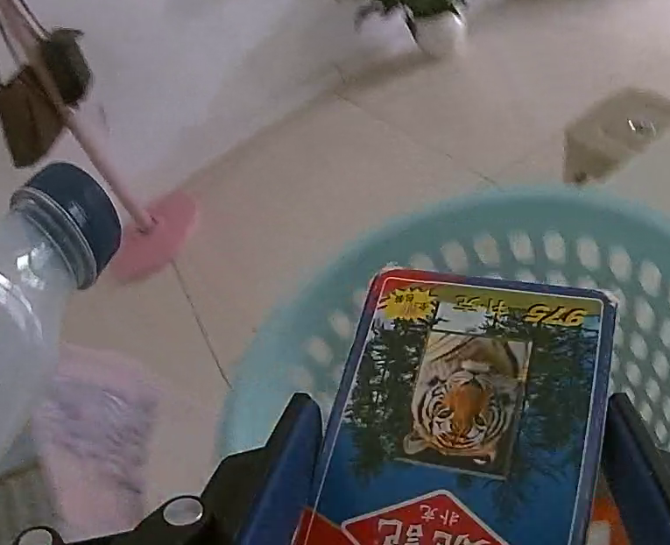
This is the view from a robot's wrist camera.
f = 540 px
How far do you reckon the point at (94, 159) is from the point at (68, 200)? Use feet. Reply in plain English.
Between the point at (94, 159) and the point at (68, 200), the distance is 4.9 feet.

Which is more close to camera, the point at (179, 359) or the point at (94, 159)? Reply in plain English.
For the point at (179, 359) versus the point at (94, 159), closer to the camera is the point at (179, 359).

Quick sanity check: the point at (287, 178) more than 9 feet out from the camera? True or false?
False

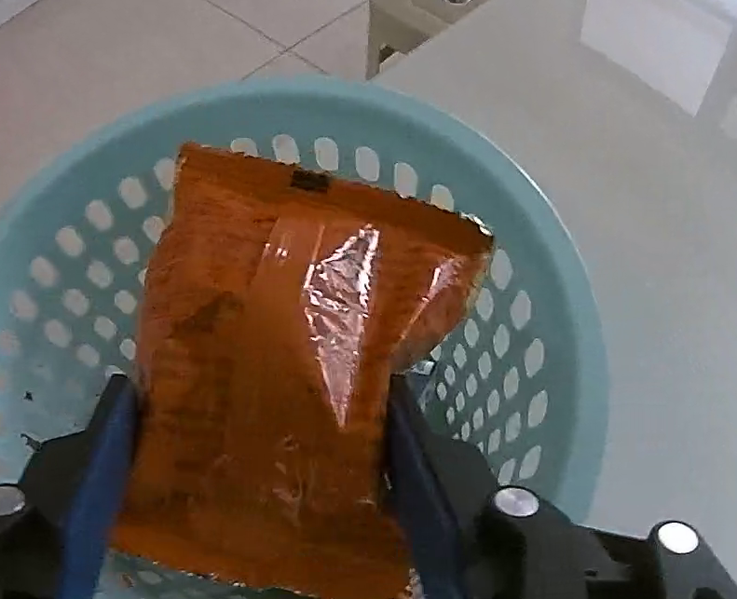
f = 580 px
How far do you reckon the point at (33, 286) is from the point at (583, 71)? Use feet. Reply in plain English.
Between the point at (33, 286) and the point at (583, 71), the distance is 1.8 feet.

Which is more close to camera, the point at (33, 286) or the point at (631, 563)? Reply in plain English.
For the point at (33, 286) versus the point at (631, 563), closer to the camera is the point at (631, 563).

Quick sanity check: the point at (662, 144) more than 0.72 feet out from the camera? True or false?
True

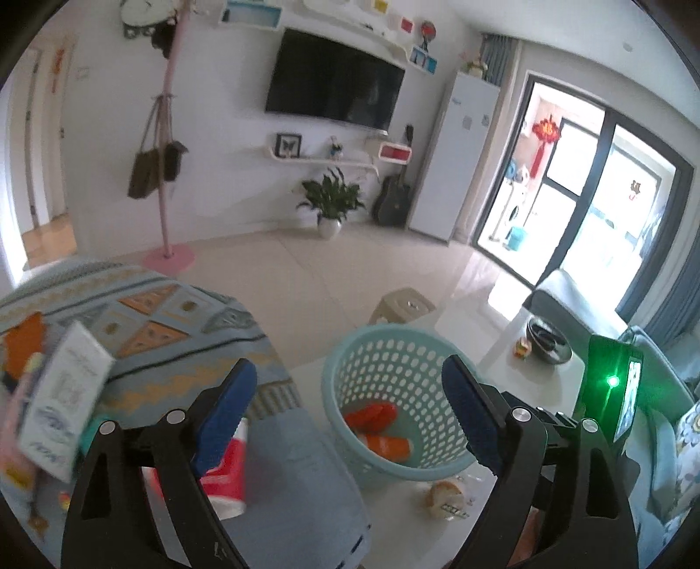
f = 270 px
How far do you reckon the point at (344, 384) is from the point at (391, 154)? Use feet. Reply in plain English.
Between the point at (344, 384) and the point at (391, 154), the distance is 6.7 feet.

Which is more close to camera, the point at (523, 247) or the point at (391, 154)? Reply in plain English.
For the point at (523, 247) versus the point at (391, 154), closer to the camera is the point at (391, 154).

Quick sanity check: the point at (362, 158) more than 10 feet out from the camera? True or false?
False

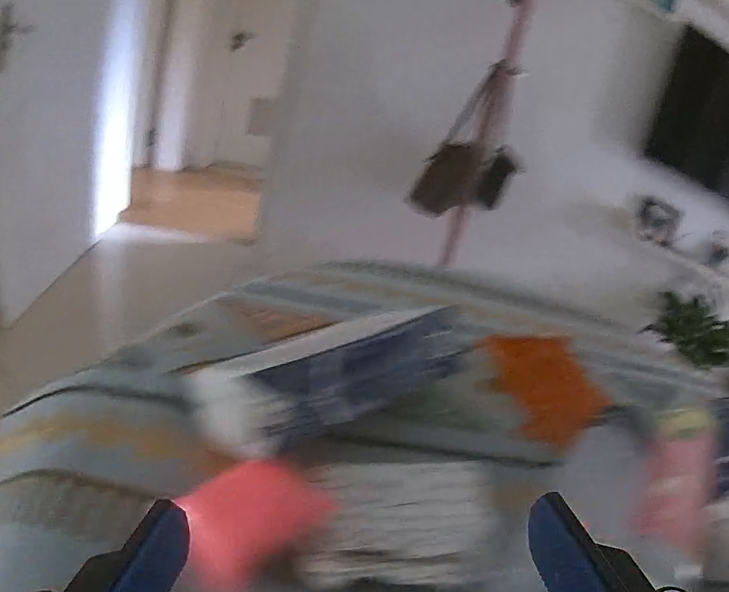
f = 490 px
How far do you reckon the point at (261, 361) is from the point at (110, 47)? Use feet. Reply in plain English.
Between the point at (261, 361) and the point at (110, 47), the distance is 6.6 feet.

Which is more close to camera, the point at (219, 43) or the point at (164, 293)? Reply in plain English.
For the point at (219, 43) versus the point at (164, 293), closer to the camera is the point at (164, 293).

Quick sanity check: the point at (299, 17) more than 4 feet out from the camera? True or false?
True

